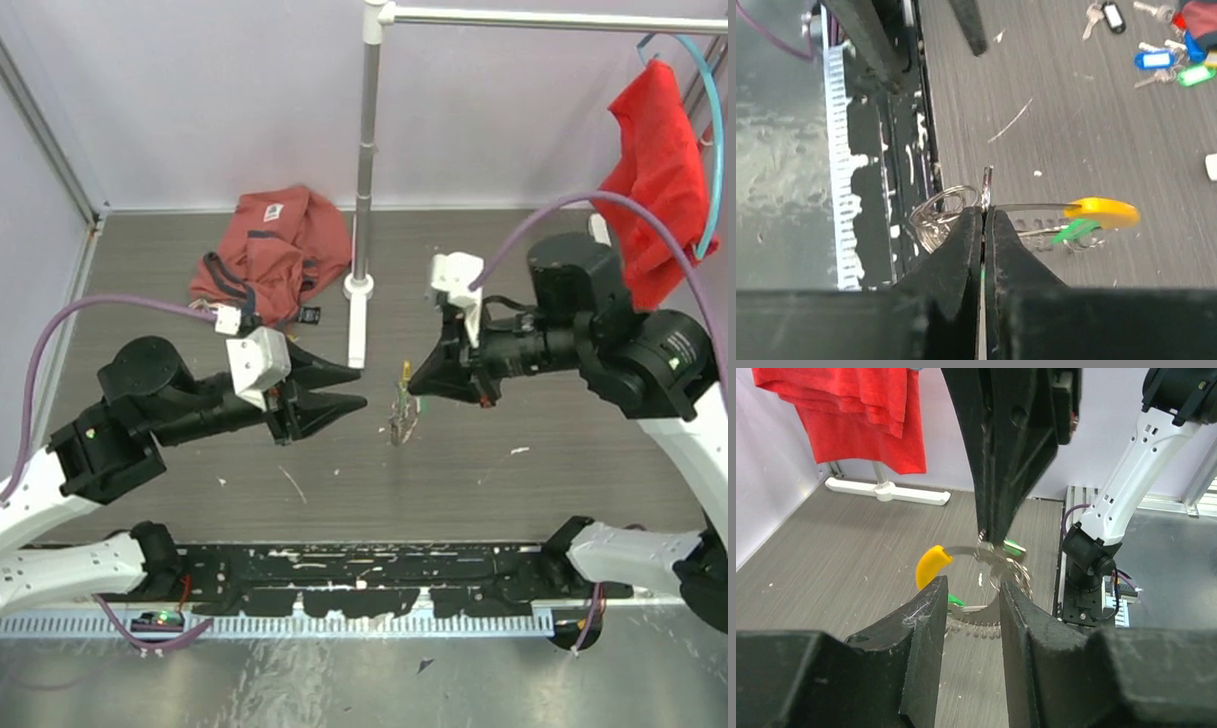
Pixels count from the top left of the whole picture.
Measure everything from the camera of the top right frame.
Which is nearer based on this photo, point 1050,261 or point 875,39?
point 875,39

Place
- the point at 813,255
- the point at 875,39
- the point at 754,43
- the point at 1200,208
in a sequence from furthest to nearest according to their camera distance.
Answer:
the point at 754,43 > the point at 813,255 > the point at 1200,208 > the point at 875,39

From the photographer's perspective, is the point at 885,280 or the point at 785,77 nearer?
the point at 885,280

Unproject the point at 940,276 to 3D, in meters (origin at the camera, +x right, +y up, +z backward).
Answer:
(-0.007, -0.019, -0.088)

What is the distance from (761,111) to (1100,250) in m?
0.466

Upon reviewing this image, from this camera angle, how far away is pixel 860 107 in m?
0.570

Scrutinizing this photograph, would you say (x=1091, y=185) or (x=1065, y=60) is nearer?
(x=1091, y=185)

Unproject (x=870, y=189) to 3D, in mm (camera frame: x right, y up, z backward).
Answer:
(-129, -12, -544)

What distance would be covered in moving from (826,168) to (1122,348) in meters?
0.562

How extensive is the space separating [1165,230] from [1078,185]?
0.358 feet

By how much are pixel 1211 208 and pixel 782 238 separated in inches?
19.90

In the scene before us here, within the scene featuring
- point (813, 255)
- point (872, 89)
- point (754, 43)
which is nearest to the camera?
point (813, 255)

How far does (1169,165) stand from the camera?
50.5 centimetres

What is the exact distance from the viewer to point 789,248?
540mm

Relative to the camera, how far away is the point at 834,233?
21.17 inches

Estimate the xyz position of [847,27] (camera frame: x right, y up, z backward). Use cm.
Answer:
(-3.9, 4.7, -13.4)

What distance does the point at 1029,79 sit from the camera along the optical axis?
0.550m

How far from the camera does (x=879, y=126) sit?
561mm

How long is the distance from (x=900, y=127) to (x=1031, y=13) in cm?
22.7

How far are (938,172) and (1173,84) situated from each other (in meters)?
0.306

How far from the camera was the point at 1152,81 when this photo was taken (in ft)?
1.732

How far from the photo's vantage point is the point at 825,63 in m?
0.591

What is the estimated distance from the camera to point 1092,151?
1.707 feet
